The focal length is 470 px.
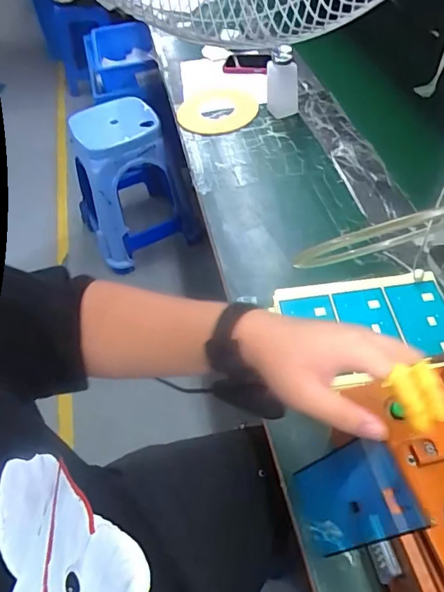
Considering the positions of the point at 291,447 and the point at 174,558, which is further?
the point at 291,447

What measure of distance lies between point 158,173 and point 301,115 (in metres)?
0.808

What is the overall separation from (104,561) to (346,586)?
0.243m

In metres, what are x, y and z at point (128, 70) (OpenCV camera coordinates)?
(-0.416, -1.002, 2.087)

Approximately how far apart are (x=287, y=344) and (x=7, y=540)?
0.226m

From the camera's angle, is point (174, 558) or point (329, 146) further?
point (329, 146)

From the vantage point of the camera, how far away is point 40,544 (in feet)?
1.034

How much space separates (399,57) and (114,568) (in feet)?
4.817

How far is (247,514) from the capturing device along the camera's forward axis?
23.78 inches

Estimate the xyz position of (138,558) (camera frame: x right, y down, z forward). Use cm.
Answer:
(-7.7, 24.2, 43.4)

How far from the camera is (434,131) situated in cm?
125.4

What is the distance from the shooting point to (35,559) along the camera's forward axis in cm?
30.6

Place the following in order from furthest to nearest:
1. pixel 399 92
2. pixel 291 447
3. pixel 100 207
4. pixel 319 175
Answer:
1. pixel 100 207
2. pixel 399 92
3. pixel 319 175
4. pixel 291 447

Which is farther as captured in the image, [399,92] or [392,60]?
[392,60]

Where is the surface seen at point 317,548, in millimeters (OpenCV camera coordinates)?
(99, 262, 488)

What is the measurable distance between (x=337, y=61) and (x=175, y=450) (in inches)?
43.65

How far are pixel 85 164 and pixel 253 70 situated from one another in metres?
0.766

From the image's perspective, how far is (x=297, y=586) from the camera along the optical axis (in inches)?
43.71

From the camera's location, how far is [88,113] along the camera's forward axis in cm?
173.6

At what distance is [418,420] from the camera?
0.334 m

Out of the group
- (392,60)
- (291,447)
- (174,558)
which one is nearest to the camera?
(174,558)

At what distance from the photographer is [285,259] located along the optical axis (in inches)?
29.20

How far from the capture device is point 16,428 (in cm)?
33.0
